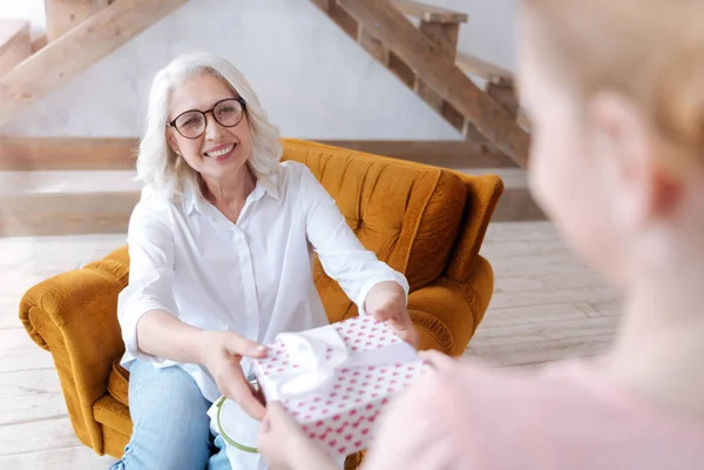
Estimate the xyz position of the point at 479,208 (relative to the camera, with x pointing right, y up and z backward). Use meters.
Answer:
(0.36, 0.07, -1.74)

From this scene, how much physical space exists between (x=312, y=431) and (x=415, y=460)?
1.22 feet

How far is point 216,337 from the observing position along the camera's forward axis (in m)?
1.11

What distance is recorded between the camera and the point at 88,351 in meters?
1.53

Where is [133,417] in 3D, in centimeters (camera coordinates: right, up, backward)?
(-50, -42, -143)

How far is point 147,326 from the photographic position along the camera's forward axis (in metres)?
1.23

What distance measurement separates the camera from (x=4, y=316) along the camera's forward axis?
252 cm

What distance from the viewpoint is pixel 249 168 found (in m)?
1.54

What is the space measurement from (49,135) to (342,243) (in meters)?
2.77

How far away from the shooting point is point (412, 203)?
177 centimetres

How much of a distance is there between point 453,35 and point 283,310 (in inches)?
99.3

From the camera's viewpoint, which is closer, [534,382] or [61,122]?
[534,382]

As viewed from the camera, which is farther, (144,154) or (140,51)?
(140,51)

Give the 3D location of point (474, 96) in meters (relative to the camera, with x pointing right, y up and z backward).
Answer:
(0.72, 0.80, -3.64)

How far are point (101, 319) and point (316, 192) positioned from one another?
0.62 metres

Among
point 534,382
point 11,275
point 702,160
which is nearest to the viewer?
point 702,160

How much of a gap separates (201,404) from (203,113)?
2.15 feet

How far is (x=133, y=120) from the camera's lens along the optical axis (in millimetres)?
3693

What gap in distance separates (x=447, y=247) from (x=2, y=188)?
2558 mm

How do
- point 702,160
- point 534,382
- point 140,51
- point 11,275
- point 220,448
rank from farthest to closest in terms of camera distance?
point 140,51, point 11,275, point 220,448, point 534,382, point 702,160

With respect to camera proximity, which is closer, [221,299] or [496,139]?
[221,299]

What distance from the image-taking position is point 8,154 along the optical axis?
3.46m

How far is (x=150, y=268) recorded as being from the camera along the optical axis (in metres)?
1.34
